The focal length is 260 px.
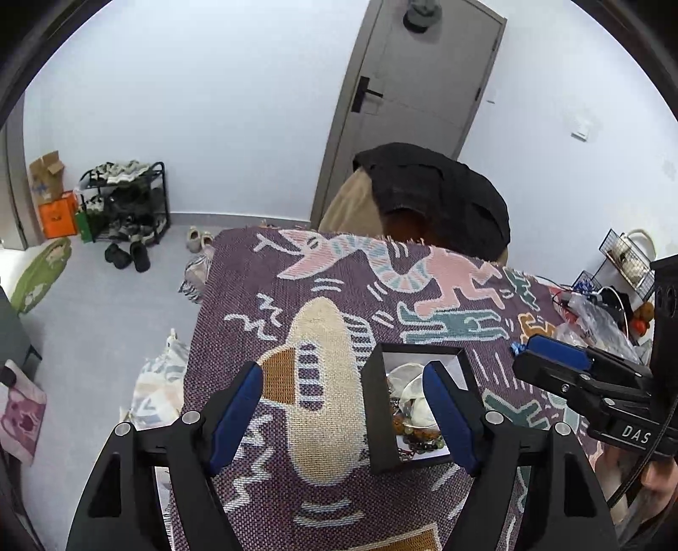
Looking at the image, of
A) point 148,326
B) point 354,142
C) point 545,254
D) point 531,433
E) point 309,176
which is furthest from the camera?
point 309,176

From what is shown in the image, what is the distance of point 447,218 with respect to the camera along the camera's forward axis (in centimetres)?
63.5

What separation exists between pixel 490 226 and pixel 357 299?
19.80 inches

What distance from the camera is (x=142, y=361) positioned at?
87.7 cm

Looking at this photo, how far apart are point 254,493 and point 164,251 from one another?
1.638 m

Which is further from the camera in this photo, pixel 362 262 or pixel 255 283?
pixel 362 262

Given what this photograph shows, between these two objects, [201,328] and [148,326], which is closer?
[201,328]

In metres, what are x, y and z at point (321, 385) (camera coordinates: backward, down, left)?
(-0.256, 0.093, 0.020)

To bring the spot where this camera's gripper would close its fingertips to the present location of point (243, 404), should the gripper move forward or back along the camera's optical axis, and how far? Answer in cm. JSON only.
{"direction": "back", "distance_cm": 3.9}

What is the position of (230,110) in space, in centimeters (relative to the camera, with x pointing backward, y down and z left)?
(-110.6, -104.3, 62.5)

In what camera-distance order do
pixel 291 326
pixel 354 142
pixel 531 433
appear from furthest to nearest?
1. pixel 354 142
2. pixel 291 326
3. pixel 531 433

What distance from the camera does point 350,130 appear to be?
1.329m

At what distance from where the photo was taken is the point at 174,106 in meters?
0.973

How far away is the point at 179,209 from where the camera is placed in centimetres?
147.4

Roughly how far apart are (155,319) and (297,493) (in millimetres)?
1229

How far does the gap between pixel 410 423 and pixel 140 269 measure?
1.583 m

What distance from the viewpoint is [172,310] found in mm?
1106

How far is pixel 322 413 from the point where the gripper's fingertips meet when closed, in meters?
0.132

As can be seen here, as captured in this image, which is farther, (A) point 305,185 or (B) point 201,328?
(A) point 305,185

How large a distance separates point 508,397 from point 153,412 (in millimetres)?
534

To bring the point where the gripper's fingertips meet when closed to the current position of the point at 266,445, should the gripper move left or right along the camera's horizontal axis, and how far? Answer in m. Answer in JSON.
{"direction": "left", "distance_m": 0.066}

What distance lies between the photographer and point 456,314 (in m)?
0.393

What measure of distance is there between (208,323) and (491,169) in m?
1.601

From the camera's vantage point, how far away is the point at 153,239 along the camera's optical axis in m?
1.321

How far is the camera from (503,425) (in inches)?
2.63

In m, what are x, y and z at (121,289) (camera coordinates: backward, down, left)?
(-1.072, -0.032, 1.220)

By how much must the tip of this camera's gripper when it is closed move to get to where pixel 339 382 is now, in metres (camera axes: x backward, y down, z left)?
(-0.134, 0.057, 0.001)
